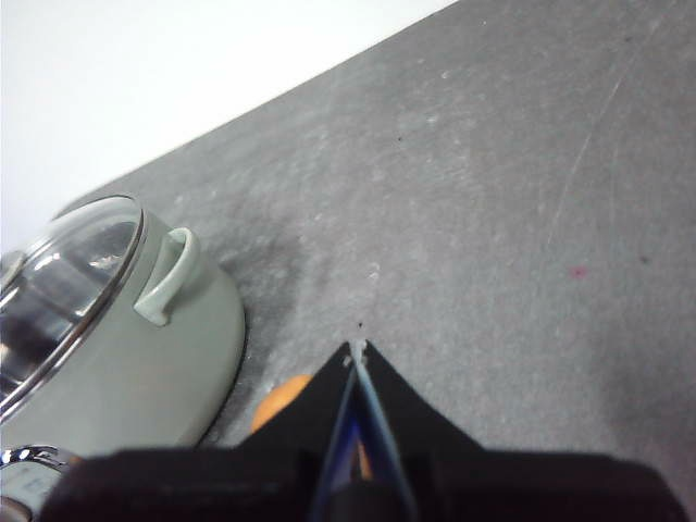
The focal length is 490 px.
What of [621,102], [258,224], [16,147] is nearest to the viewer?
[621,102]

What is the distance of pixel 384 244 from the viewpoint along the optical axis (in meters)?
0.43

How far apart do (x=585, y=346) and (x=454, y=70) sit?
1.274ft

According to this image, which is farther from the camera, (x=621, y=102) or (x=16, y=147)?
(x=16, y=147)

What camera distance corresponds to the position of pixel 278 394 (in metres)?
0.30

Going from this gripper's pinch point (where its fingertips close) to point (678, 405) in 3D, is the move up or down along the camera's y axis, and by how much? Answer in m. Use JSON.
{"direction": "down", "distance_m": 0.045}

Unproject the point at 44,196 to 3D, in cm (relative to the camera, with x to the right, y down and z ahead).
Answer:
(-65.0, -13.1, 102.4)

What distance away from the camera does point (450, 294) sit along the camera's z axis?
1.158 feet

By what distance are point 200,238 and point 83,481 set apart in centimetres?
58.8

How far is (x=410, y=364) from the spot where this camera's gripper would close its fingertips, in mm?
207

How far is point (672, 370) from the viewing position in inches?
9.80

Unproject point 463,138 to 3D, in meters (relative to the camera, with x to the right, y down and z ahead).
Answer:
(0.102, -0.115, 0.467)

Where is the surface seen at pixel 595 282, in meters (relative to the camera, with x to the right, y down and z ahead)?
(0.146, 0.014, 0.302)

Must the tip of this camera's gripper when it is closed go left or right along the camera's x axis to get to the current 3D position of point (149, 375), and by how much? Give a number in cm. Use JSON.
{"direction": "left", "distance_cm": 13.7}

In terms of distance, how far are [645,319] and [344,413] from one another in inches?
9.34

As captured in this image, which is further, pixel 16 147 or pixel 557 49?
pixel 16 147

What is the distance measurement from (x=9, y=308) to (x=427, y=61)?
20.54 inches

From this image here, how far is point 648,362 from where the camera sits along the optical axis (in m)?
0.26

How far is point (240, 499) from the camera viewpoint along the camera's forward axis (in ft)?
0.17

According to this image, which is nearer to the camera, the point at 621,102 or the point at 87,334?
the point at 87,334

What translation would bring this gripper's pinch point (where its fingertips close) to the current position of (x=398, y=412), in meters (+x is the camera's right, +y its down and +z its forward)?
(0.008, 0.002, -0.043)

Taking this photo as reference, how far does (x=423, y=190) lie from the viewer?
44.7 centimetres

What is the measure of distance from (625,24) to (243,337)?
0.45 m

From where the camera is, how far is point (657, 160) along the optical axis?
336mm

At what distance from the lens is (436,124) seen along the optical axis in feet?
1.67

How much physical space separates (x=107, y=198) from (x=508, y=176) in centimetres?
33.9

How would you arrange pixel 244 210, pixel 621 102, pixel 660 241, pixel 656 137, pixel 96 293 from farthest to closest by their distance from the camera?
pixel 244 210 > pixel 96 293 > pixel 621 102 > pixel 656 137 > pixel 660 241
